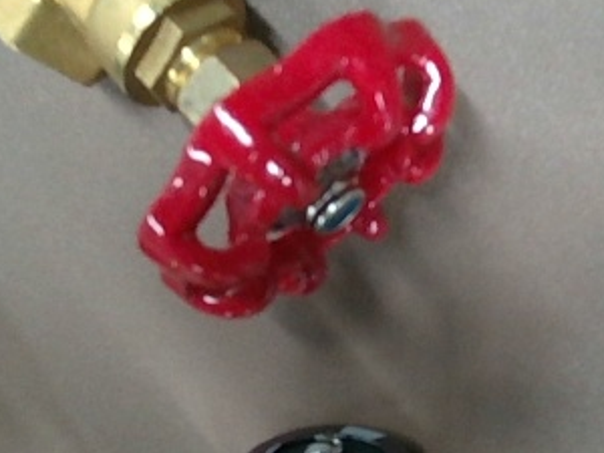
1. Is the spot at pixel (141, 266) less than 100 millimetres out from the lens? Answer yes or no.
No
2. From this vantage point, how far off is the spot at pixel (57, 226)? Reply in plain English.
The camera is 157 millimetres from the spot at pixel (57, 226).
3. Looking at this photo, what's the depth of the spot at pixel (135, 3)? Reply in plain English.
Depth: 117 millimetres.
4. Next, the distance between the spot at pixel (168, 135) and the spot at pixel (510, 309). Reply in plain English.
Around 70 millimetres, point to point.
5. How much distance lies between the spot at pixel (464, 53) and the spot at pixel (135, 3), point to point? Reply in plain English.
Around 52 millimetres, point to point.
